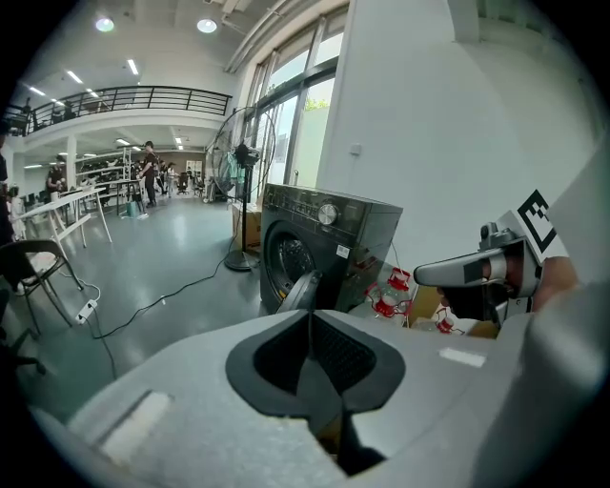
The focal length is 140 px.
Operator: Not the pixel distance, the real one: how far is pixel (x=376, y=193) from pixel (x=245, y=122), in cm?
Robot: 408.5 cm or so.
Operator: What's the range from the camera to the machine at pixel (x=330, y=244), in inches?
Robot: 17.8 in.
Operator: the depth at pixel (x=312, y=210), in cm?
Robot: Approximately 48.1 cm.
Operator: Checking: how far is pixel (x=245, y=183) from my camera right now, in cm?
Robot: Roughly 117.2 cm from the viewpoint.
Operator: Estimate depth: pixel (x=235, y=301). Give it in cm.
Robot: Approximately 95.8 cm.
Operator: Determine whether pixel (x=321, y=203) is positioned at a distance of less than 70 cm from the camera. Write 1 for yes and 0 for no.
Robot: 1
